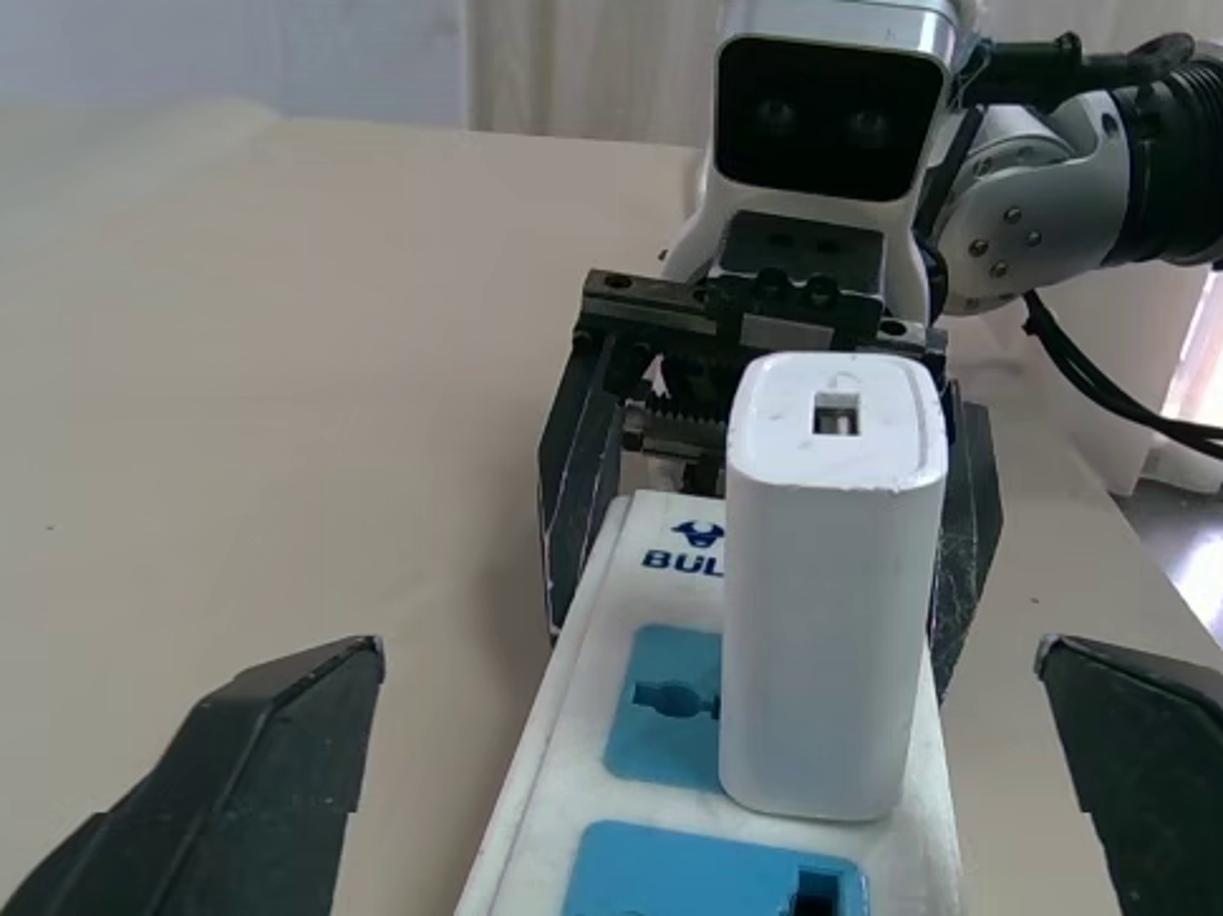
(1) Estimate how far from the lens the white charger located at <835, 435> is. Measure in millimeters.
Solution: 103 millimeters
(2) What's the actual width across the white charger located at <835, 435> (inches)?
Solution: 0.8 inches
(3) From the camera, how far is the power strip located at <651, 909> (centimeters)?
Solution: 10.6 centimeters
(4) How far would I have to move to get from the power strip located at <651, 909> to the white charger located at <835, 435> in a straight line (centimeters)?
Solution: 5.4 centimeters
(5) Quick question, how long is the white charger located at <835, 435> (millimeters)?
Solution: 54 millimeters
